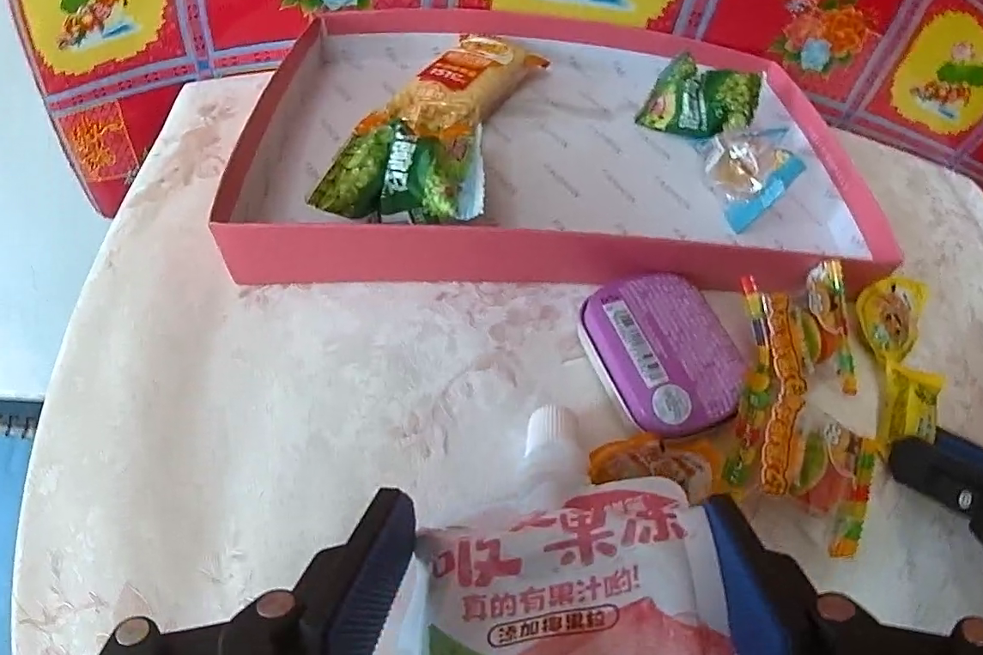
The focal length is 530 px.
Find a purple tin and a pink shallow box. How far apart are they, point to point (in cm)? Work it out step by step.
Purple tin: pixel (659, 354), depth ~ 16.4 cm
Pink shallow box: pixel (538, 270), depth ~ 18.4 cm
Gap in the image plane ~ 4.9 cm
Depth gap = 18.4 - 16.4 = 2.0 cm
Distance = sqrt(gap in the image plane**2 + depth gap**2) = sqrt(4.9**2 + 2.0**2) = 5.3 cm
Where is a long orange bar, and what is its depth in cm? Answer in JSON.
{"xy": [454, 87], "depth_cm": 21.2}
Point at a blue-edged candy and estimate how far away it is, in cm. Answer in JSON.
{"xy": [754, 172], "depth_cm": 20.8}
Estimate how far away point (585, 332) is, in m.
0.173
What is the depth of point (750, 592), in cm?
8.2
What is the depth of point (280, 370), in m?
0.157
